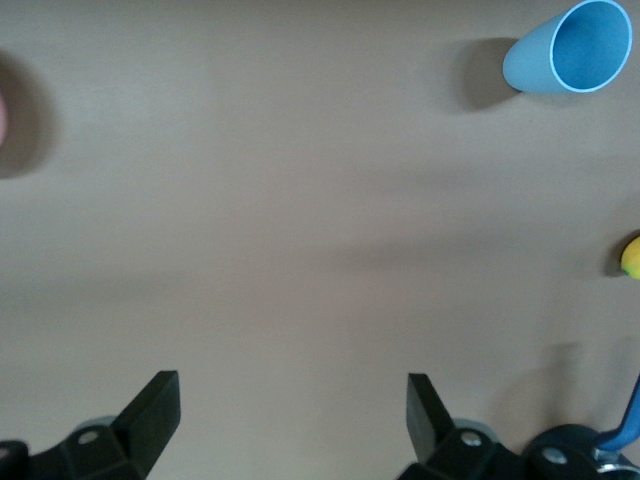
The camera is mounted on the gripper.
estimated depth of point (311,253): 19.3in.
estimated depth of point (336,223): 18.9in.
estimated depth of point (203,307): 19.6in.
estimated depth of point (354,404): 22.0in.
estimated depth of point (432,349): 21.5in.
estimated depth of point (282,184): 18.2in.
